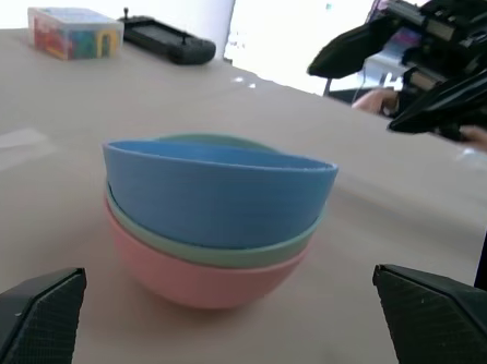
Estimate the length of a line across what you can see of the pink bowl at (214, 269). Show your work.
True size: about 9.5 cm
Edges: (117, 249), (279, 283)
Apparent size = sqrt((279 - 117)^2 + (283 - 249)^2) = 166 px
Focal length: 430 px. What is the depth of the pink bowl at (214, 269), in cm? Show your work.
Distance from the camera = focal length * true size / apparent size = 430 * 9.5 / 166 = 24.6 cm
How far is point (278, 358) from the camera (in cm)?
25.6
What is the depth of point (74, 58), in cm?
70.0
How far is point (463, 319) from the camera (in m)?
0.070
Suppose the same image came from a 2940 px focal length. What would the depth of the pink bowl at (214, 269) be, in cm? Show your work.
Distance from the camera = focal length * true size / apparent size = 2940 * 9.5 / 166 = 168.3 cm
